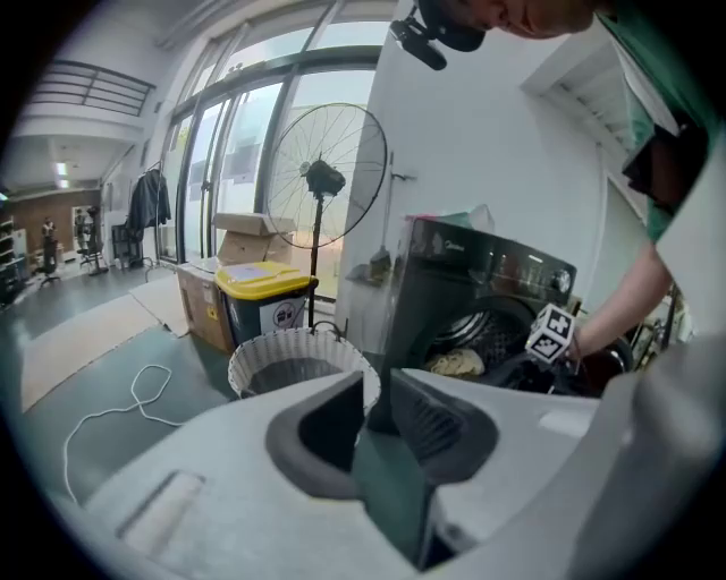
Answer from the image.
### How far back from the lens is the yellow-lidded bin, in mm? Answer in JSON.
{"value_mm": 585}

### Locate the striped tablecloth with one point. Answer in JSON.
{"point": null}

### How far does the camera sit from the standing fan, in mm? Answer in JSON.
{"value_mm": 754}

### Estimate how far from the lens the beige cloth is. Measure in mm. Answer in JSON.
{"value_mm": 592}

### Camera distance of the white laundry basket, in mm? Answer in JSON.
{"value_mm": 645}

